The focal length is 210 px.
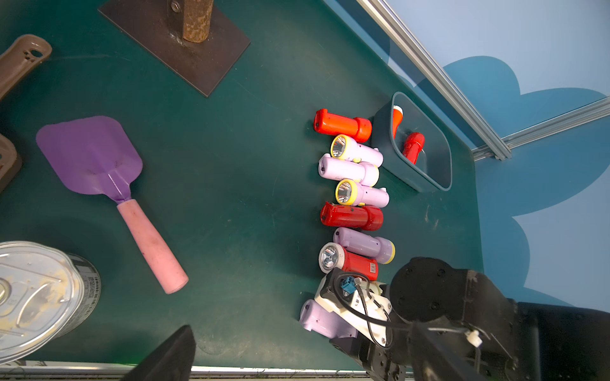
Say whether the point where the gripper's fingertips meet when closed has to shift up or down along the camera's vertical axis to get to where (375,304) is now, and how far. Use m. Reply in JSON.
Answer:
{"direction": "down", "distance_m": 0.066}

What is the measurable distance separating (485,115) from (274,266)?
0.916 metres

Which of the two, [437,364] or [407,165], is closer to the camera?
[437,364]

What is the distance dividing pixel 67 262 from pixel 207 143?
18.5cm

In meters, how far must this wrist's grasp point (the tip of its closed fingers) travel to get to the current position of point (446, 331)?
0.128

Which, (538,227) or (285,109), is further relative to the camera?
(538,227)

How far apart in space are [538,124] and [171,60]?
1.119 m

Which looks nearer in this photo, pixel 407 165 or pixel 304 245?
pixel 304 245

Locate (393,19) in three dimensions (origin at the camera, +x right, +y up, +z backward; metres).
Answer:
(0.223, 0.411, -0.516)

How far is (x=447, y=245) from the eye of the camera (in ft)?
1.910

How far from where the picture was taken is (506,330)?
6.01 inches

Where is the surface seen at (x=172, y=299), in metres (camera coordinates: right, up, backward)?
(-0.147, -0.106, -0.243)

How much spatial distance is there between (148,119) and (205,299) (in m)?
0.221

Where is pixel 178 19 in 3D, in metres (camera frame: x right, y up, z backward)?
(-0.159, 0.221, -0.276)

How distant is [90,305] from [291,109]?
0.355m

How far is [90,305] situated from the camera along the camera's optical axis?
0.628ft

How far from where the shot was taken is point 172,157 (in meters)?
0.271

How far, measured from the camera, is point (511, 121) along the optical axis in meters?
0.769

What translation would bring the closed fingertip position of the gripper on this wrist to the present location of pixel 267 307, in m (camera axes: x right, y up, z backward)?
(-0.047, -0.090, -0.204)

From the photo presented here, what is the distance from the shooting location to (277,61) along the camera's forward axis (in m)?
0.385

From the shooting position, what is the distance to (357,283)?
0.248 m

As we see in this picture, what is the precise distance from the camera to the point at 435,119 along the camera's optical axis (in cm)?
71.6

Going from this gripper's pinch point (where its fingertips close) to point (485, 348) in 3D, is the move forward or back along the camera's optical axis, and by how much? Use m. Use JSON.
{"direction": "forward", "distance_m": 0.051}

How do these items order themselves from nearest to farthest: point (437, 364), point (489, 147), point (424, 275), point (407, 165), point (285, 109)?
point (437, 364) < point (424, 275) < point (285, 109) < point (407, 165) < point (489, 147)

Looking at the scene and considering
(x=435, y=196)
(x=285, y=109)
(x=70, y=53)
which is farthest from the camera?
(x=435, y=196)

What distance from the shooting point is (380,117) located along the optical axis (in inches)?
18.98

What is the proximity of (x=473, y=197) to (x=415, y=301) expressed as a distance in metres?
0.758
